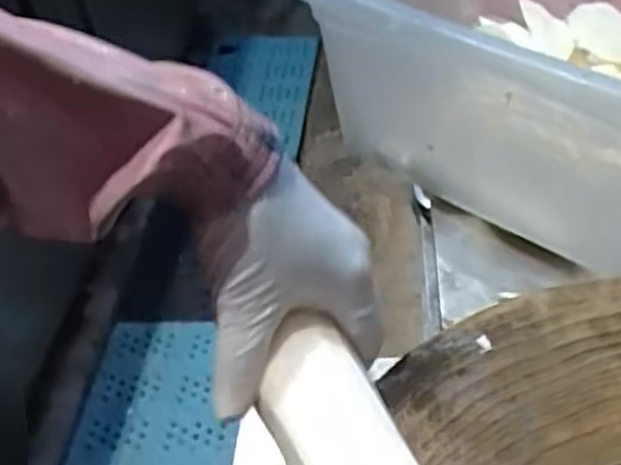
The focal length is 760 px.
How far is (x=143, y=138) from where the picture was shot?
1.080 ft

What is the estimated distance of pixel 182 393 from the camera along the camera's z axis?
1.45m

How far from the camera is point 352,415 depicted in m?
0.35

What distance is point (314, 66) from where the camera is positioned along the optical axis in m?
2.16

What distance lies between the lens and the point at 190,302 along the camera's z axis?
5.594 ft

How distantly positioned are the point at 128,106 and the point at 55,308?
4.410 ft

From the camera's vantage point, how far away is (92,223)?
351 millimetres

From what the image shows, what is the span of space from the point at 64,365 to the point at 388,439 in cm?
130.0

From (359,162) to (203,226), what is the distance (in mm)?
1561

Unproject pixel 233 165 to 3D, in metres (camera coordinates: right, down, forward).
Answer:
(-0.032, -0.029, 0.335)

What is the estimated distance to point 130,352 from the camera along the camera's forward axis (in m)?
1.52

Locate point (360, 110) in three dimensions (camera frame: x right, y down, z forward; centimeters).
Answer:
(4.0, -9.5, 59.2)

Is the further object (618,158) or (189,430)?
(189,430)

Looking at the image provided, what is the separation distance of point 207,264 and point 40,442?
119.4 centimetres

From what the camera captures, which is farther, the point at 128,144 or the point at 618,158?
the point at 618,158

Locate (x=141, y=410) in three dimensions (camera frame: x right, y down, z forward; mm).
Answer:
(-301, 323, 1436)

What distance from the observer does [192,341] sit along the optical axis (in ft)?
5.02

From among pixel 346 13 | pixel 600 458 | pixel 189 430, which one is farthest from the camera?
pixel 189 430

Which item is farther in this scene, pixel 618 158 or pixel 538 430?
pixel 618 158

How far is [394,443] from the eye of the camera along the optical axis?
337 mm

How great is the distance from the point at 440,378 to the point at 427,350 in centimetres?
1.9

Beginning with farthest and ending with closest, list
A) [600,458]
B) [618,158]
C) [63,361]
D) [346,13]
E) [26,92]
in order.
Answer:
[63,361], [346,13], [618,158], [600,458], [26,92]

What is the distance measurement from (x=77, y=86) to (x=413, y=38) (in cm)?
24.5
